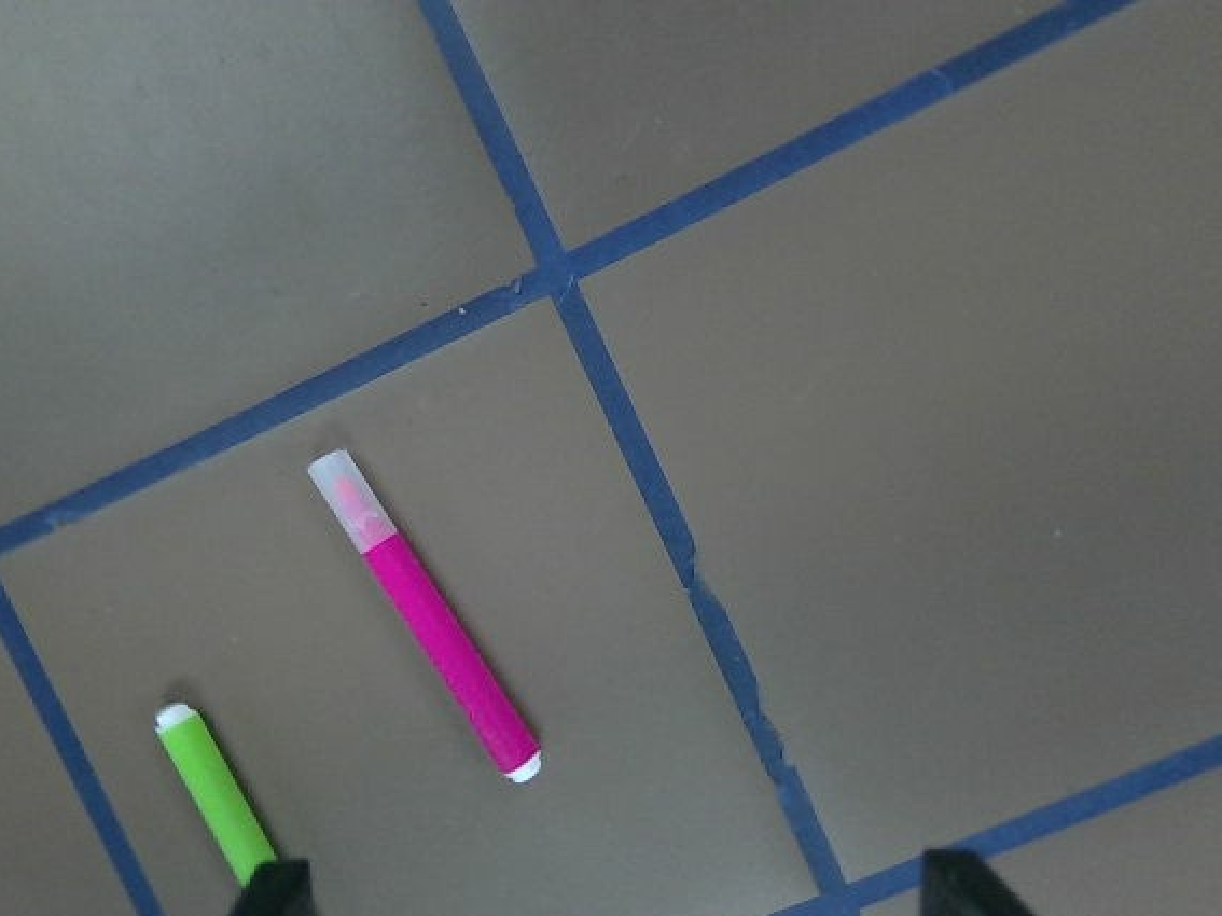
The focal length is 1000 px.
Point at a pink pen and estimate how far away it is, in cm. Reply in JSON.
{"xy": [386, 550], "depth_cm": 34.4}
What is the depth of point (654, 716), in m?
0.35
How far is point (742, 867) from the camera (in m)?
0.35
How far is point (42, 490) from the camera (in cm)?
36.8
